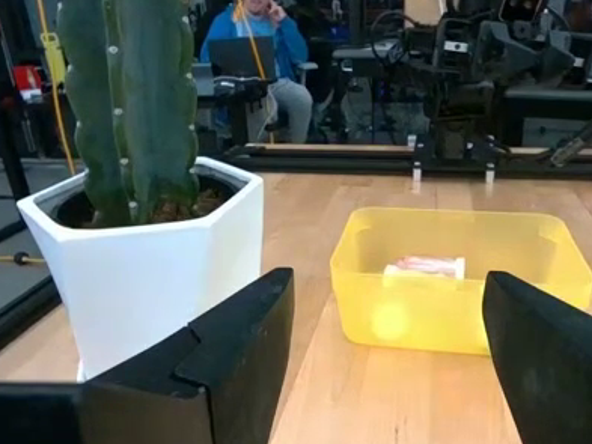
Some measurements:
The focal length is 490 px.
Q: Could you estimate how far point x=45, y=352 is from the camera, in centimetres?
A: 40.3 centimetres.
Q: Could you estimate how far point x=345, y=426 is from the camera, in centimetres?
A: 30.9 centimetres.
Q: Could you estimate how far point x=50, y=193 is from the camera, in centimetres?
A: 32.4 centimetres.
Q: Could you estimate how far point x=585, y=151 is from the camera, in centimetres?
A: 72.4 centimetres.
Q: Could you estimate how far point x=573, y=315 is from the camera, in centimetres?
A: 7.6 centimetres.
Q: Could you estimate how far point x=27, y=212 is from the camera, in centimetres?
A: 29.4 centimetres.
